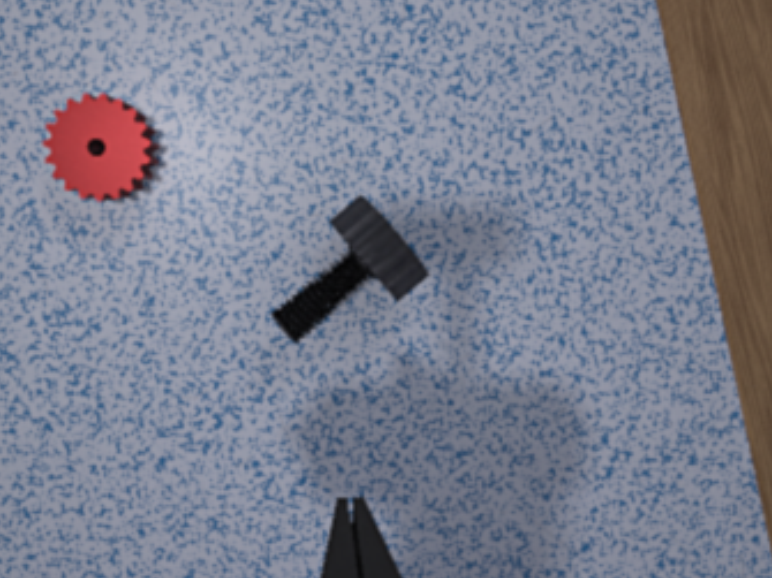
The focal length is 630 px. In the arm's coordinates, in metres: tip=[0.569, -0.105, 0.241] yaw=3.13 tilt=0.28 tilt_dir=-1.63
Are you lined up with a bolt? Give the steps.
Bolt: pixel (353, 270)
Where the gripper would land: (312, 322)
Offset right in the picture ≈ 0.017 m
Offset up in the picture ≈ 0.030 m
Picture right, in the arm's axes = (cos(yaw), sin(yaw)) = (cos(3.13), sin(3.13)) = (-1.000, 0.012)
Picture up, in the arm's axes = (-sin(yaw), cos(yaw)) = (-0.012, -1.000)
Move = offset right × picture right + offset up × picture up = 0.017 × (-1.000, 0.012) + 0.030 × (-0.012, -1.000) = (-0.017, -0.030) m
Target = tip + move = (0.569, -0.105) + (-0.017, -0.030) = (0.552, -0.135) m
Distance to move = √((-0.017)² + (-0.030)²) = 0.034 m
Lined up (within 0.02 m)? 0.034 ≥ 0.02, so no
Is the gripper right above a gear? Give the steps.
Gear: pixel (84, 146)
Where the gripper would land: (312, 322)
Offset right in the picture ≈ -0.101 m
Offset up in the picture ≈ 0.085 m
Picture right, in the arm's axes = (cos(yaw), sin(yaw)) = (cos(3.13), sin(3.13)) = (-1.000, 0.012)
Picture up, in the arm's axes = (-sin(yaw), cos(yaw)) = (-0.012, -1.000)
Move = offset right × picture right + offset up × picture up = -0.101 × (-1.000, 0.012) + 0.085 × (-0.012, -1.000) = (0.100, -0.086) m
Target = tip + move = (0.569, -0.105) + (0.100, -0.086) = (0.669, -0.191) m
Distance to move = √(0.100² + (-0.086)²) = 0.132 m
Lined up (within 0.02 m)? 0.132 ≥ 0.02, so no
